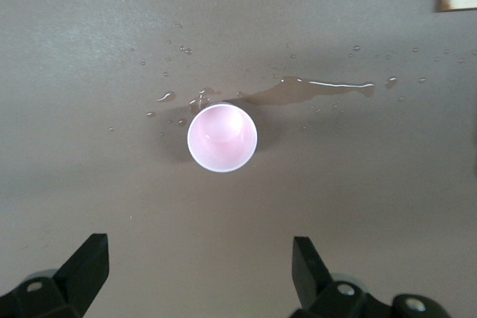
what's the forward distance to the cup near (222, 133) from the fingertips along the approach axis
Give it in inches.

about 10.2 inches

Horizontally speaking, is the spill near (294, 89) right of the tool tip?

yes

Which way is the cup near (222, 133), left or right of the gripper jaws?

right

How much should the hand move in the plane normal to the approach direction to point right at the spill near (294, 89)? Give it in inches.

right by 4.3 inches / up by 4.0 inches

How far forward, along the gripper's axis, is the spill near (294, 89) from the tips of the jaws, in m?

about 0.263 meters

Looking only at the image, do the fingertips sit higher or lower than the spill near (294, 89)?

lower

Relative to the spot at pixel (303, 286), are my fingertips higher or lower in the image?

higher

